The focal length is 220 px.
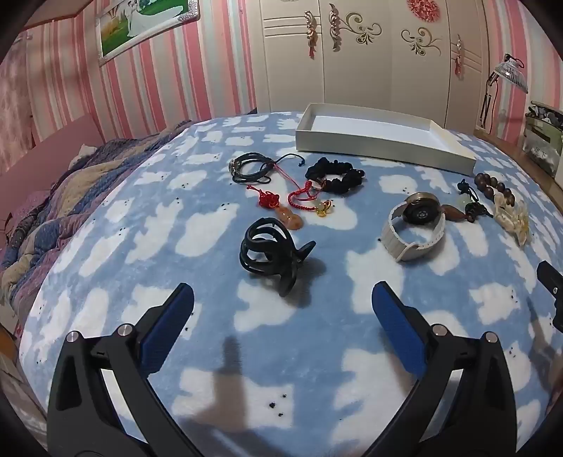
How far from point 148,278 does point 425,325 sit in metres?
0.205

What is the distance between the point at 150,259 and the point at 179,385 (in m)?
0.125

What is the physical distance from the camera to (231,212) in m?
0.229

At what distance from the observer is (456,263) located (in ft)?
0.501

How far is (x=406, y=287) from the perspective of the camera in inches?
5.73

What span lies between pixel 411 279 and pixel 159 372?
7.94 inches

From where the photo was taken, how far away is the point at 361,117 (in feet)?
1.544

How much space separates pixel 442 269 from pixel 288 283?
13.8cm

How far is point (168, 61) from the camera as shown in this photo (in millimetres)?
1366

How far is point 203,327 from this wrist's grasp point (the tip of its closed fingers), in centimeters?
6.7

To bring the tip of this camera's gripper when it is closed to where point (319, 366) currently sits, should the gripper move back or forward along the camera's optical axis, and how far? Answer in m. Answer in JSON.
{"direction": "back", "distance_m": 0.020}

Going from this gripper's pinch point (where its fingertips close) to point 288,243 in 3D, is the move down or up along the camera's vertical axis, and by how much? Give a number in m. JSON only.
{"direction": "up", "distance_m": 0.022}

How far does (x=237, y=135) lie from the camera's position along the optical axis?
414mm

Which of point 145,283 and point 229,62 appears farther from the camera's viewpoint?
point 229,62

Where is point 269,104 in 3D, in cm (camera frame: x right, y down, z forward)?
(-7.0, -69.5, 112.7)

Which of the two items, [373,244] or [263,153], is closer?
[373,244]

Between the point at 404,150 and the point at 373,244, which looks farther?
the point at 404,150

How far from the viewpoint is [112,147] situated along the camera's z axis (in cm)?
145.9

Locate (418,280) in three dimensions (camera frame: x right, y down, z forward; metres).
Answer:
(0.112, 0.045, 0.148)

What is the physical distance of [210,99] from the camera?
163.7 cm

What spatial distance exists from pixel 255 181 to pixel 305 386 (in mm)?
231

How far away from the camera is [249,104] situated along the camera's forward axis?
1651mm

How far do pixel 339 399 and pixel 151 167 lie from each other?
0.430m

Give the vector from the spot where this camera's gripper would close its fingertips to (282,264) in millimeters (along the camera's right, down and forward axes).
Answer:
(1, -7, 18)

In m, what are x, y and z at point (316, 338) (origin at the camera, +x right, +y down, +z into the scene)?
(0.023, 0.074, 0.126)

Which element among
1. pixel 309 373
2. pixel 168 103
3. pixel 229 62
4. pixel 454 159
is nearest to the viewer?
pixel 309 373

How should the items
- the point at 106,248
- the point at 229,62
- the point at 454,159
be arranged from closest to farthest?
1. the point at 106,248
2. the point at 454,159
3. the point at 229,62
